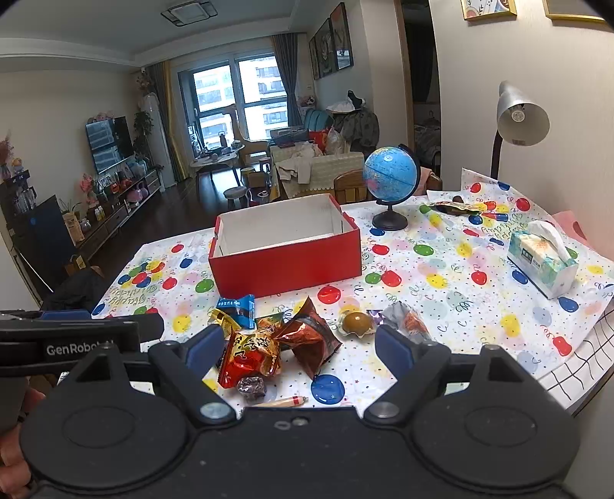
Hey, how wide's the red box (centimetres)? 27.4 centimetres, roughly.
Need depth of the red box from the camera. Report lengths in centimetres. 49.7 centimetres, roughly.
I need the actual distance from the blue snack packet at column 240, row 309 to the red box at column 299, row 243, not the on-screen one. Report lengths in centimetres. Roughly 15.5 centimetres in a straight line.
